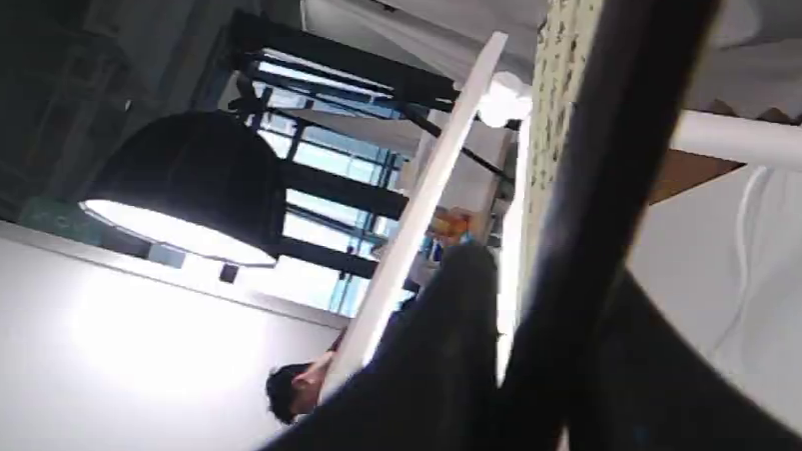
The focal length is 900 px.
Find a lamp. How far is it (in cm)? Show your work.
Position in the image: (186, 190)
Edge pixels: (173, 247), (215, 112)
Span in pixels = √((215 - 173)² + (247 - 112)²) = 141 px
Real span ≈ 53.7 cm
Depth = focal length · real span / span in pixels = 900 · 53.7 / 141 = 342.8 cm
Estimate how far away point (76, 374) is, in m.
3.653
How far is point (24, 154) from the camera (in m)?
4.925
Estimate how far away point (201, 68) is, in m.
6.224
